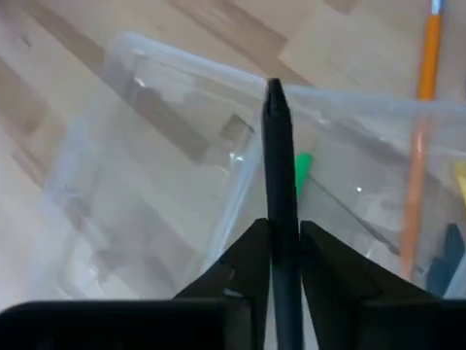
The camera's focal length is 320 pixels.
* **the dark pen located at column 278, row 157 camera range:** 3.7 in
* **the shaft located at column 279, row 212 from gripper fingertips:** 0.7 in
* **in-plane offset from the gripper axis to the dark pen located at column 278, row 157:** 0.1 in left; 1.1 in up
